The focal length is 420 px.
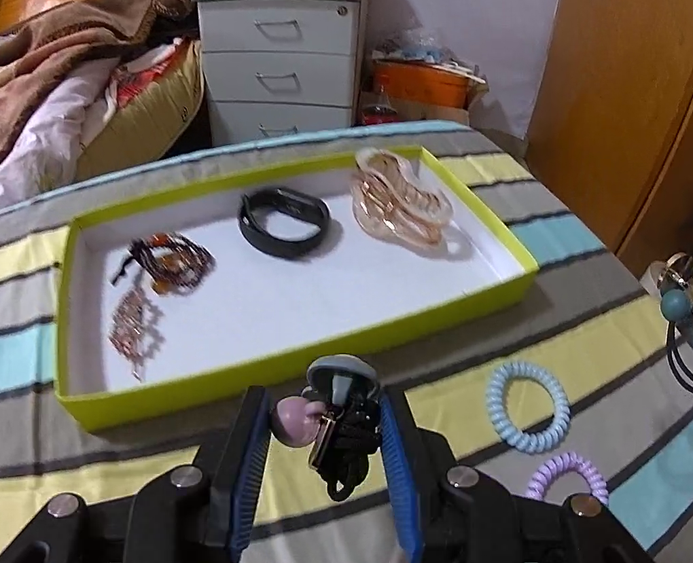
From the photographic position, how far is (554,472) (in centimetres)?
17.9

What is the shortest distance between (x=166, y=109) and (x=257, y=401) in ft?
3.07

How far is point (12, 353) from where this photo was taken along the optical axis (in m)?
0.20

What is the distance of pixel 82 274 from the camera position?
9.41 inches

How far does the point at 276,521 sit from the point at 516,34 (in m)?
1.50

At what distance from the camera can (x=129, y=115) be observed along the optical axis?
736 millimetres

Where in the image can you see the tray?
[301, 359]

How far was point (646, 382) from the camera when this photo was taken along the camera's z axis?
0.22 metres

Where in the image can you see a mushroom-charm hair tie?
(333, 420)

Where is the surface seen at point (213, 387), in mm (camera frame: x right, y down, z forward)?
(-63, 51, 188)

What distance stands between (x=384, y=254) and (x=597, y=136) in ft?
2.80

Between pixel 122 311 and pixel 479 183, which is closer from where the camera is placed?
pixel 122 311

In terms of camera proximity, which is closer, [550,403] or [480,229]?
[550,403]

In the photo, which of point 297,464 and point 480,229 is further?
point 480,229

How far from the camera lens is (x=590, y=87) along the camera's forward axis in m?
0.85

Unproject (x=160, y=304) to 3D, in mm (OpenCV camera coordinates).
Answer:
(-113, 14, 237)

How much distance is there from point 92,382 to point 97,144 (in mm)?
651

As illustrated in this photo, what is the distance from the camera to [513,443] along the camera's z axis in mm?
193

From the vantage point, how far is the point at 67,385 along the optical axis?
0.17 m
